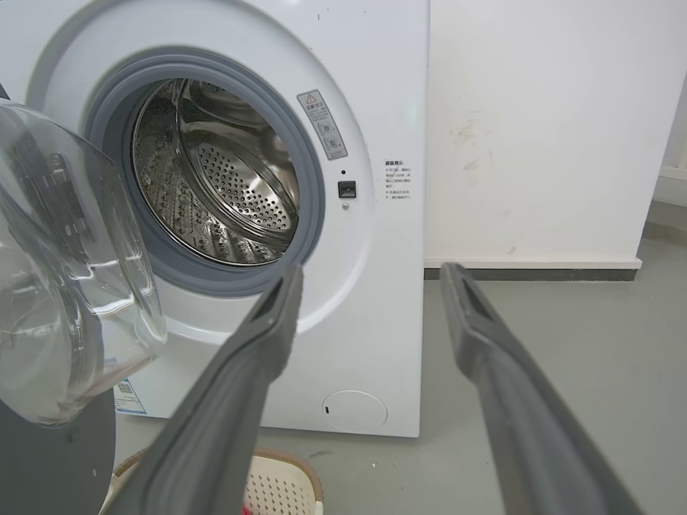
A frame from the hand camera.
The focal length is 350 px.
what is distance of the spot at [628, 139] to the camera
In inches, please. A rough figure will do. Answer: Approx. 34 inches.
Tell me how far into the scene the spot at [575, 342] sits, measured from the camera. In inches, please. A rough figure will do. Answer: Approx. 33 inches.
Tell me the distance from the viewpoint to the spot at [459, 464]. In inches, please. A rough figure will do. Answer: Approx. 24 inches.
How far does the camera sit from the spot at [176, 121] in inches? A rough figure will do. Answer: Approx. 33 inches.
